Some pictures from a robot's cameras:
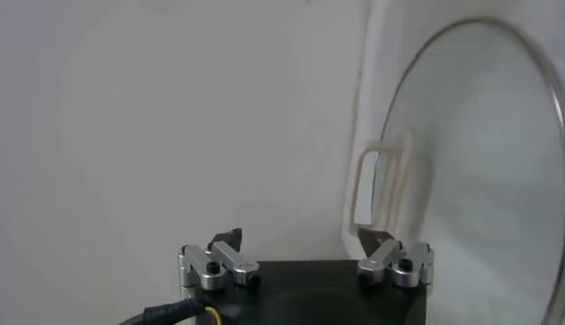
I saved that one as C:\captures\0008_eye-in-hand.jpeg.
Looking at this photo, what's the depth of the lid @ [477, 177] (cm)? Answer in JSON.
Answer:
{"estimate_cm": 19.9}
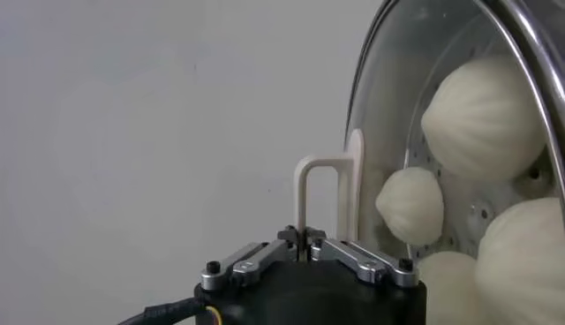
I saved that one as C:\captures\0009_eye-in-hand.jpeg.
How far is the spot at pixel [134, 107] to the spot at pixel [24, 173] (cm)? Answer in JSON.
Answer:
{"estimate_cm": 25.5}
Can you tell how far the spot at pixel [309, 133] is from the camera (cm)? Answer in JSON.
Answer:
{"estimate_cm": 53.9}
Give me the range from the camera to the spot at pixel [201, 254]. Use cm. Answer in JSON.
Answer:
{"estimate_cm": 57.8}
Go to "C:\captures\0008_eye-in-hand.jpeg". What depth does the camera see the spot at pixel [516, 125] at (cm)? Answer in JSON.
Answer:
{"estimate_cm": 16.9}
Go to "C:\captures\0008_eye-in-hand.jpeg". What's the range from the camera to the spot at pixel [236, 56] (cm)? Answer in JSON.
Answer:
{"estimate_cm": 58.5}
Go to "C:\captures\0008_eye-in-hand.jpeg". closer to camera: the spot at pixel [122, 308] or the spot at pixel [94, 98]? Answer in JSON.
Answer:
{"estimate": "spot at pixel [94, 98]"}
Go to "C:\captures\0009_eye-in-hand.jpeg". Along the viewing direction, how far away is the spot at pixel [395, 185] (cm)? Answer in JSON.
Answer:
{"estimate_cm": 27.8}
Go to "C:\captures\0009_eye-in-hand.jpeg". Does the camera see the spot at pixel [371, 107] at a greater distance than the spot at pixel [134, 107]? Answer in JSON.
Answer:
{"estimate": false}
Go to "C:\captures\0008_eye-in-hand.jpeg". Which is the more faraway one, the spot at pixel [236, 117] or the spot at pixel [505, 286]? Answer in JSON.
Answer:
{"estimate": "spot at pixel [236, 117]"}
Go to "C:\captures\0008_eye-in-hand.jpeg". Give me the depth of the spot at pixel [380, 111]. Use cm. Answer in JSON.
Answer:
{"estimate_cm": 43.3}
